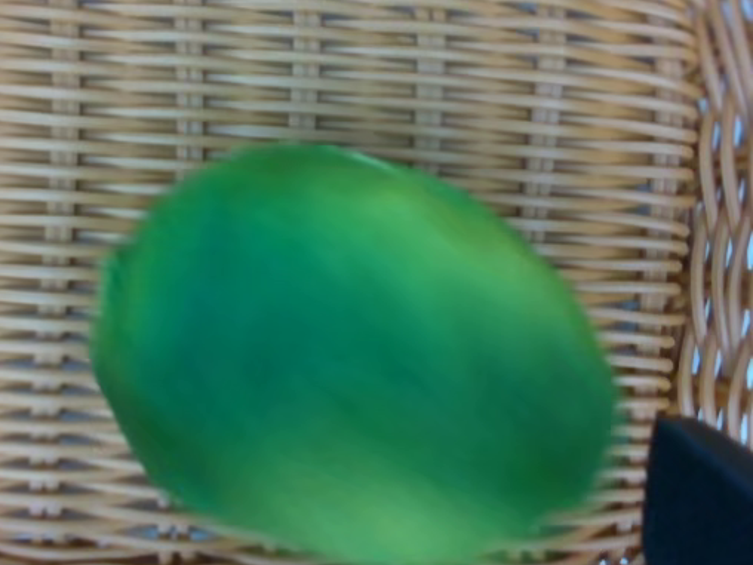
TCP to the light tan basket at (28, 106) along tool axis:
84mm.
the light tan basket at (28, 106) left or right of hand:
Left.
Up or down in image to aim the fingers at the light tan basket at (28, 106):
Up.
